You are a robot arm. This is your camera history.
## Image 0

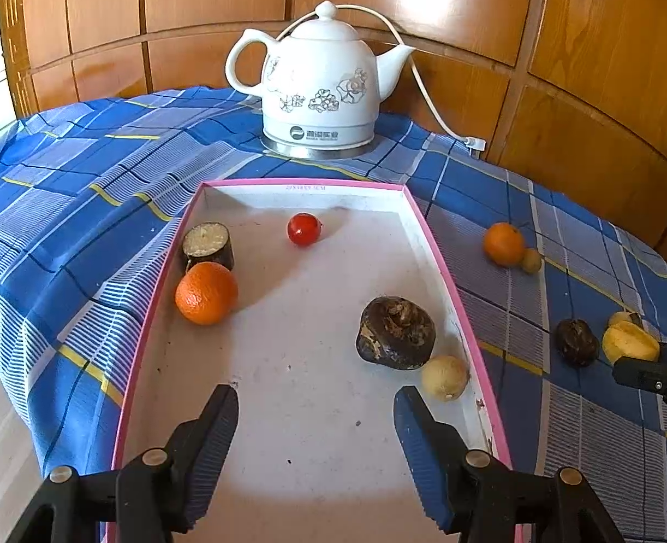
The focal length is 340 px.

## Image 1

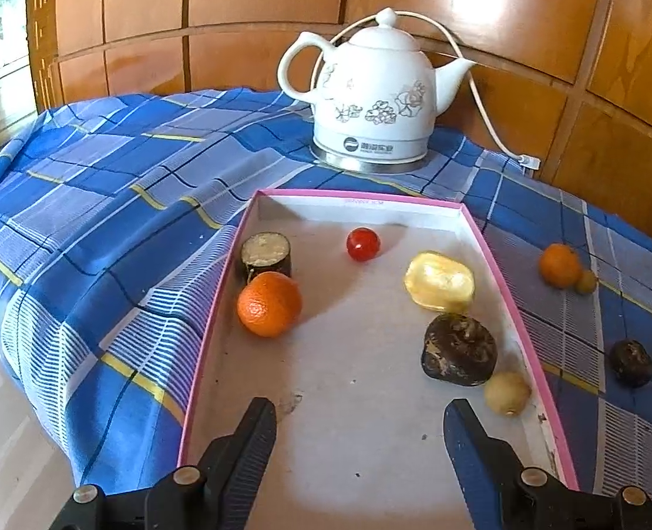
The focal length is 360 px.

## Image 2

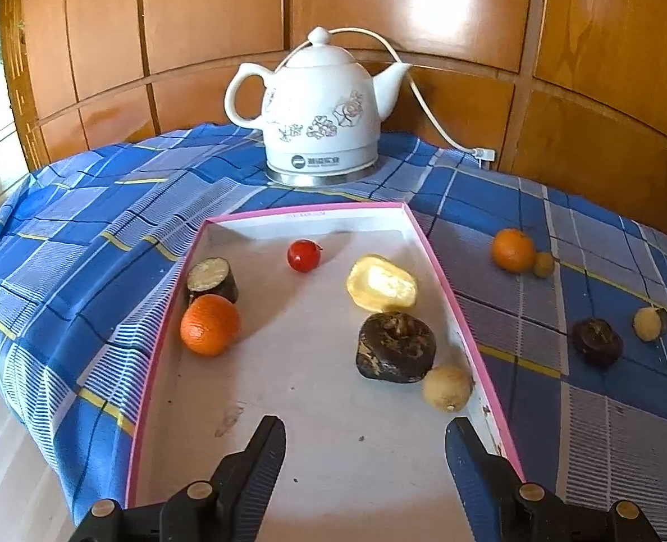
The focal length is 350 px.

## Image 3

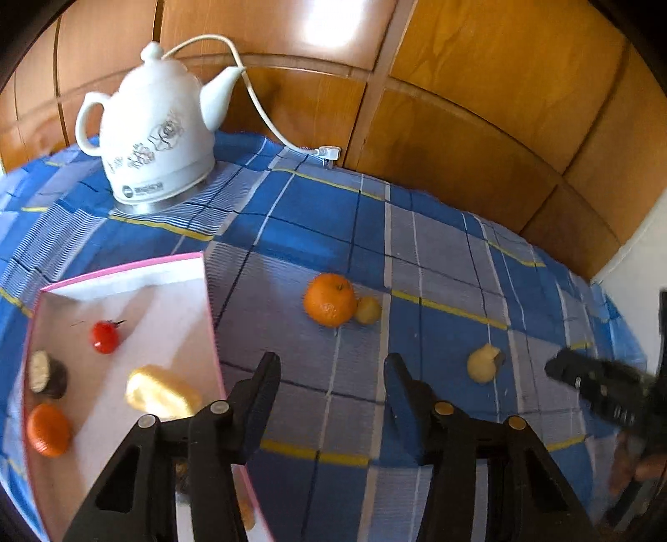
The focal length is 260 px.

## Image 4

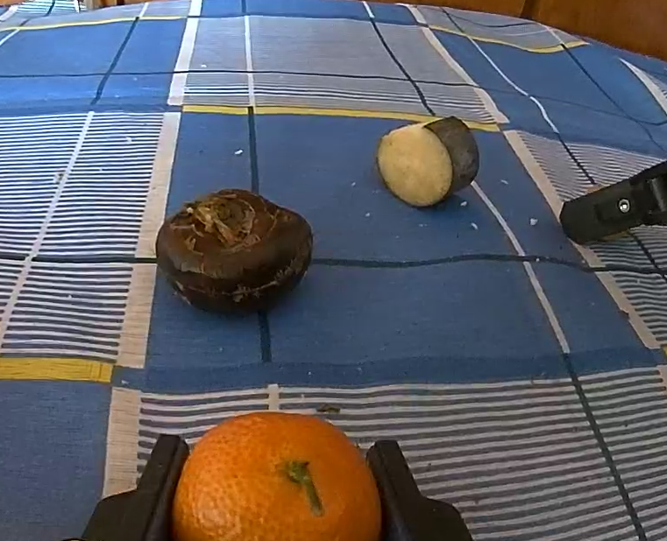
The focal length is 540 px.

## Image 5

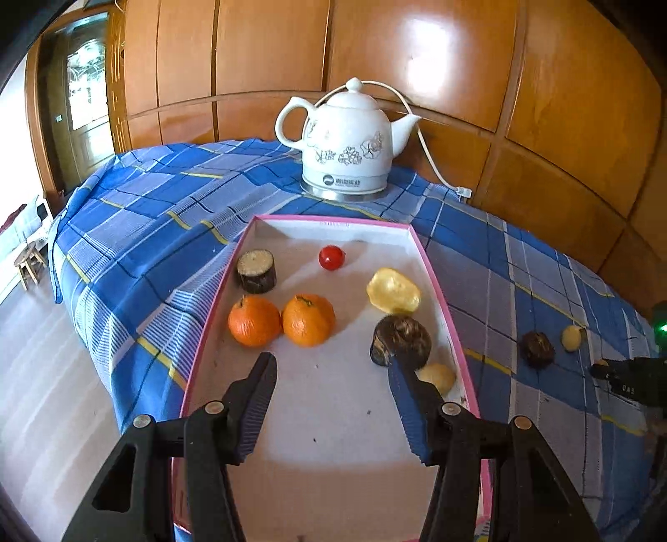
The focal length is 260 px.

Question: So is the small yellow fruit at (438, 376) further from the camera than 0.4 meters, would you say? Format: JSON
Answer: {"value": false}

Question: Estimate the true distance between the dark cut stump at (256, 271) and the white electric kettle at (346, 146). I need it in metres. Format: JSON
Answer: {"value_m": 0.233}

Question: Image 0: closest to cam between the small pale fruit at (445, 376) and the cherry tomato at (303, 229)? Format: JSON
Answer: {"value": "small pale fruit"}

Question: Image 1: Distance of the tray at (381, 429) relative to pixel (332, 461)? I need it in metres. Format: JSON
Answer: {"value_m": 0.033}

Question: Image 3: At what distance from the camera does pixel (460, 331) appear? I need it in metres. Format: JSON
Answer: {"value_m": 0.242}

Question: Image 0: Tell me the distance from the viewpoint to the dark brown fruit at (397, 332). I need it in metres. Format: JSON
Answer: {"value_m": 0.185}

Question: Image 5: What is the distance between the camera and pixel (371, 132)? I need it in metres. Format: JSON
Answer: {"value_m": 0.316}

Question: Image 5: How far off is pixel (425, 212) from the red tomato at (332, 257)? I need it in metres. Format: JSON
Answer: {"value_m": 0.223}

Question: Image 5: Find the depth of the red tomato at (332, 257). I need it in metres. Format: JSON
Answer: {"value_m": 0.251}

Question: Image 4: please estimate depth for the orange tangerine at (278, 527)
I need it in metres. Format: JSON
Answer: {"value_m": 0.083}

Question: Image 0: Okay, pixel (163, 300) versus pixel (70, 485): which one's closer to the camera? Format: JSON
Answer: {"value": "pixel (70, 485)"}

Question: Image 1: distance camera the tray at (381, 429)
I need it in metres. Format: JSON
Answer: {"value_m": 0.178}

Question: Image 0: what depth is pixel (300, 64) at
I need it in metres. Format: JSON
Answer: {"value_m": 0.327}

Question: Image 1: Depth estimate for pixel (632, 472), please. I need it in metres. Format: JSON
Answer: {"value_m": 0.146}

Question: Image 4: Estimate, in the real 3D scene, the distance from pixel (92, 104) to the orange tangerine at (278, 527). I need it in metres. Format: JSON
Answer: {"value_m": 0.233}

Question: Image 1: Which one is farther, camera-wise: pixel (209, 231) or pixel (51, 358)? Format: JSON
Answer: {"value": "pixel (209, 231)"}

